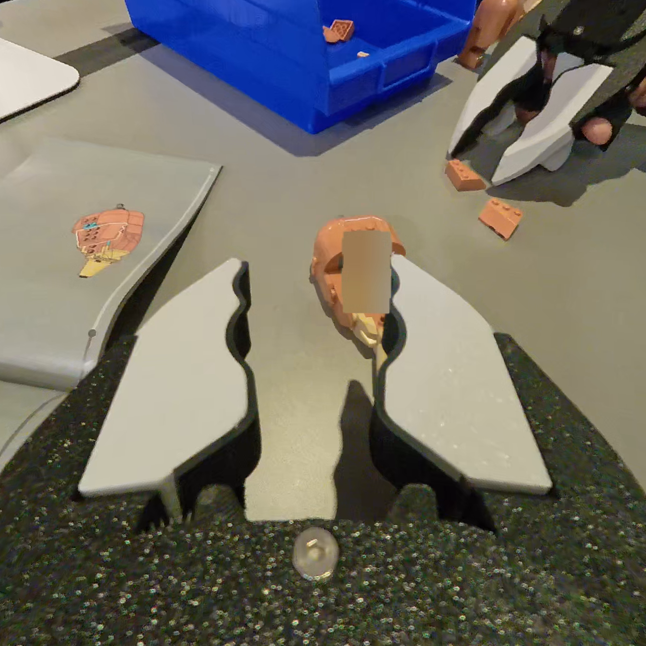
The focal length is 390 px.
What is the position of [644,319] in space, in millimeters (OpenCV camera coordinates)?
(189, -3, 231)

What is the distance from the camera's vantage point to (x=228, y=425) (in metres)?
0.073

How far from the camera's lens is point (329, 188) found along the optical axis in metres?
0.269

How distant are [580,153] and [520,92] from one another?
0.095 m

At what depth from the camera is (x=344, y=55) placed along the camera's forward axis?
1.262 ft

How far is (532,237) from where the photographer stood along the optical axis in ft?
0.857

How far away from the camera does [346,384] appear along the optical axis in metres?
0.190

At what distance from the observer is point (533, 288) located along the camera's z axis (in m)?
0.236

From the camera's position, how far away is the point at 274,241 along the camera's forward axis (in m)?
0.236

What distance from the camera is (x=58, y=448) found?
0.069 metres

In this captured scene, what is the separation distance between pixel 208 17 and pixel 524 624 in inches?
15.27

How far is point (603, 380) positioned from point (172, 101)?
0.364 metres

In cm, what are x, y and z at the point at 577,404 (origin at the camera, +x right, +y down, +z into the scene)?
(12.6, 3.9, 19.7)

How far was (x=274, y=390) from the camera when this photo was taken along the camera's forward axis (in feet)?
0.606

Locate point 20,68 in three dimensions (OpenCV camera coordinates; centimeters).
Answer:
(-26.0, -22.0, 31.1)
